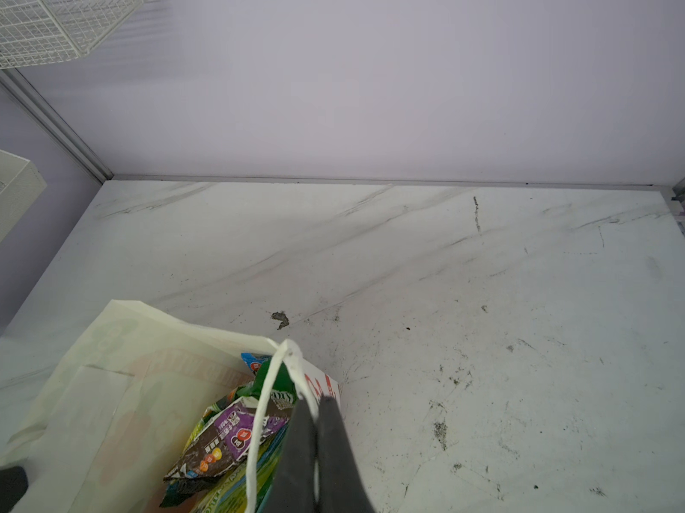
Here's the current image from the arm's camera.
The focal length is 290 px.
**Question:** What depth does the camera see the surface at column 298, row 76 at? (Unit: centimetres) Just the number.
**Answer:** 44.0

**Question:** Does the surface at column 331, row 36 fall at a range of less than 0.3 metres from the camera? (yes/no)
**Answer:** no

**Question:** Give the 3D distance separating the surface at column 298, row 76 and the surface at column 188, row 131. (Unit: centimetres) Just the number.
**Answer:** 26.7

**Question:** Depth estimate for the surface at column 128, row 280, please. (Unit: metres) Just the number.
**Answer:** 0.506

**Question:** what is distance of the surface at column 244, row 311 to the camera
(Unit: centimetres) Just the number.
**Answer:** 46.3

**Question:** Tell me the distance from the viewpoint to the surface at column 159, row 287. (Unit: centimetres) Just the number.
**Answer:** 49.5

